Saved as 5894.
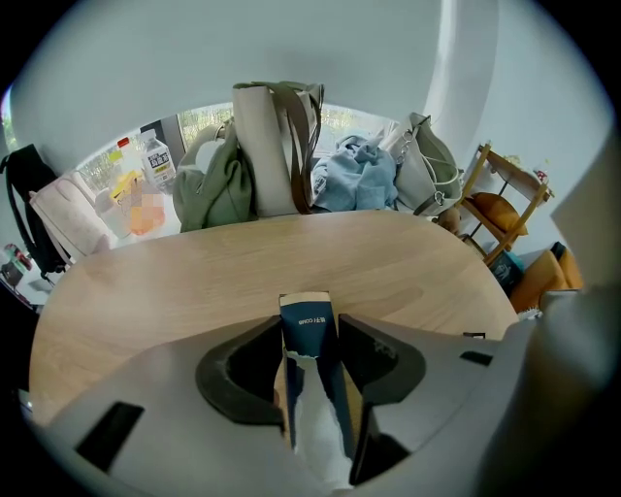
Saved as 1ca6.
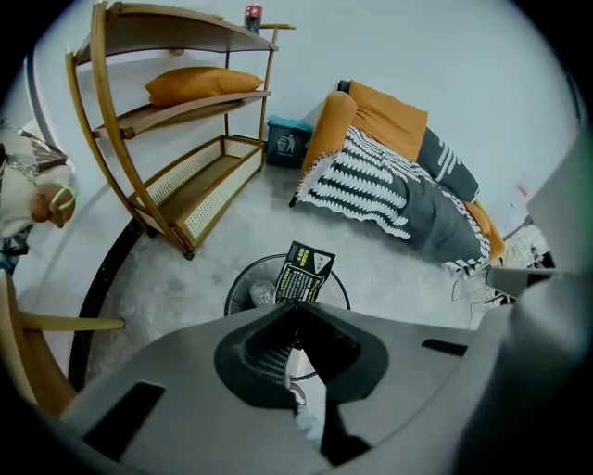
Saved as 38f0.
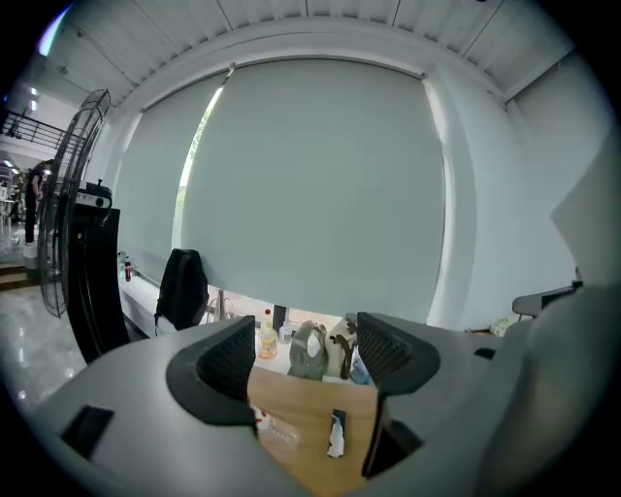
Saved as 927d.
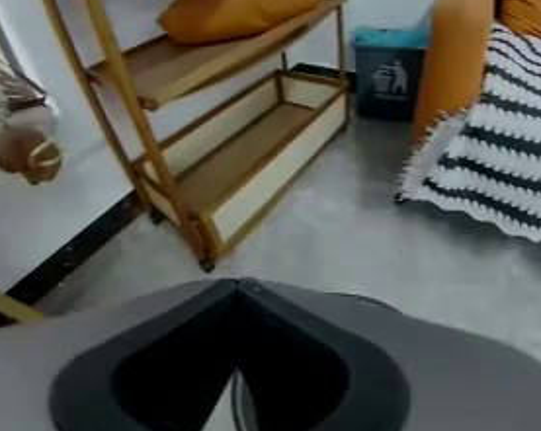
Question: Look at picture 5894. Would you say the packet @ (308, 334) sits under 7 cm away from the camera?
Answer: no

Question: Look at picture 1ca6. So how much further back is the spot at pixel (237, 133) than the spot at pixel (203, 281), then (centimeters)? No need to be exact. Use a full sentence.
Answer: Subtracting the depth of the spot at pixel (203, 281) from that of the spot at pixel (237, 133) gives 44 cm.

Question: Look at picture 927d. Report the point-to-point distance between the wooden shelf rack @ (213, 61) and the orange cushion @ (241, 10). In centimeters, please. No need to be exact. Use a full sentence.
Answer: A string stretched from the wooden shelf rack @ (213, 61) to the orange cushion @ (241, 10) would measure 20 cm.

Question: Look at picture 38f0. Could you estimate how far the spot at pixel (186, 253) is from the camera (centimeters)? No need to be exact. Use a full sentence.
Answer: The camera depth at the spot at pixel (186, 253) is 69 cm.

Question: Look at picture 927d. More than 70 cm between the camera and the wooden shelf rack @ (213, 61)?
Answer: no

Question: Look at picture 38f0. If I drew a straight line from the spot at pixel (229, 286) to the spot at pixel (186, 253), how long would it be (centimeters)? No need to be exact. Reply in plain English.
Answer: Straight-line distance, the spot at pixel (229, 286) to the spot at pixel (186, 253): 31 cm.

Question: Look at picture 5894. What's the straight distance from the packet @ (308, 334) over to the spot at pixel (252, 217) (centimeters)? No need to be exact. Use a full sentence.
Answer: Going straight from the packet @ (308, 334) to the spot at pixel (252, 217) covers 25 cm.

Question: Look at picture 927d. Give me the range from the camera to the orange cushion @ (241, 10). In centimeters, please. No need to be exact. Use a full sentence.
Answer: The depth of the orange cushion @ (241, 10) is 51 cm.

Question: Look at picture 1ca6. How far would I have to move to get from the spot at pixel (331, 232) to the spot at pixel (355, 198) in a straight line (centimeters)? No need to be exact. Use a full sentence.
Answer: The estimated distance from the spot at pixel (355, 198) to the spot at pixel (331, 232) is 25 cm.

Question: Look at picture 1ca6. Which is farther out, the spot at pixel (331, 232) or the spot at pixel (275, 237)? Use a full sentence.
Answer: Given the spot at pixel (331, 232) and the spot at pixel (275, 237), the farther one from the lens is the spot at pixel (331, 232).

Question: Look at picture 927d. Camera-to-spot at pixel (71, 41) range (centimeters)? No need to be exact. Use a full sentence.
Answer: The depth of the spot at pixel (71, 41) is 42 cm.

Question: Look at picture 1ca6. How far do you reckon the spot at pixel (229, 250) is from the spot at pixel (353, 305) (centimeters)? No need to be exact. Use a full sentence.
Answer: The distance separating the spot at pixel (229, 250) and the spot at pixel (353, 305) is roughly 55 cm.

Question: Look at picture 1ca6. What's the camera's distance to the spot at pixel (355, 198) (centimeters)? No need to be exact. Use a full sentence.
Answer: The camera sees the spot at pixel (355, 198) at a depth of 49 cm.

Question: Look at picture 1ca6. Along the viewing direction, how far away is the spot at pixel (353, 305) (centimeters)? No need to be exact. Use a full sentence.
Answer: The picture puts the spot at pixel (353, 305) at a depth of 52 cm.

